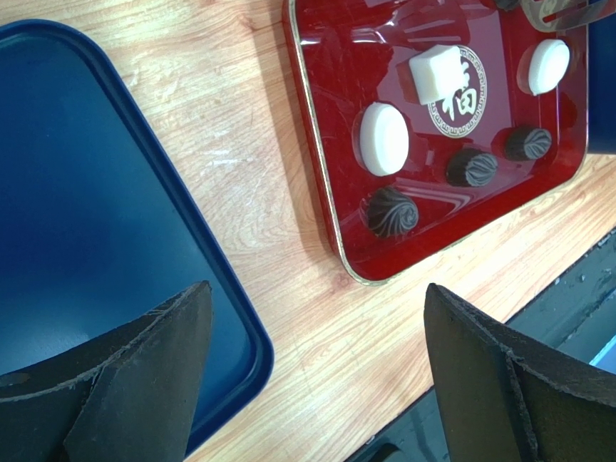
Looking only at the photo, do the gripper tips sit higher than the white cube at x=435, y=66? Nope
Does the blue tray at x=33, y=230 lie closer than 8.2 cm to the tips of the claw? Nope
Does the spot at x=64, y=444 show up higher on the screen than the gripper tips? Nope
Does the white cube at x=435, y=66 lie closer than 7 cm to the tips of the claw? Nope
